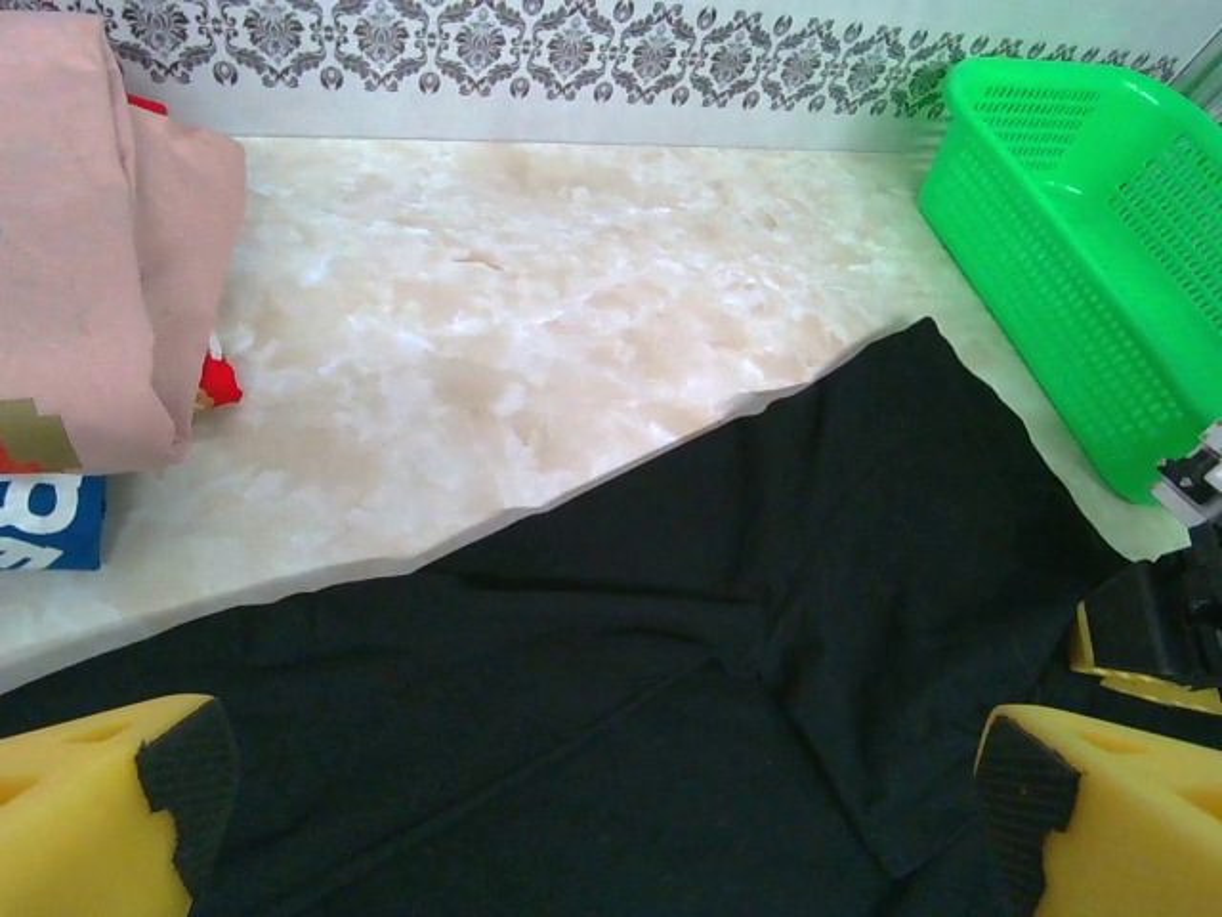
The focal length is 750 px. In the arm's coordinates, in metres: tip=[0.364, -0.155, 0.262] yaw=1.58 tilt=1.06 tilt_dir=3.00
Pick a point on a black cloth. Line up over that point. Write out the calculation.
Black cloth: at (701, 688)
Going straight down, the gripper lands at: (437, 888)
Gap right in the image ≈ 0.112 m
Gap up in the image ≈ 0.086 m
Image right, in the arm's axes = (cos(yaw), sin(yaw)) = (cos(1.58), sin(1.58)) = (-0.009, 1.000)
Image up, in the arm's axes = (-sin(yaw), cos(yaw)) = (-1.000, -0.009)
Move = gap right * image right + gap up * image up = 0.112 * (-0.009, 1.000) + 0.086 * (-1.000, -0.009) = (-0.087, 0.111) m
New position = tip + move = (0.364, -0.155) + (-0.087, 0.111) = (0.277, -0.044) m
Length of the move = sqrt((-0.087)^2 + 0.111^2) = 0.141 m
Lined up before moving (within 0.02 m)? 0.141 >= 0.02, so no
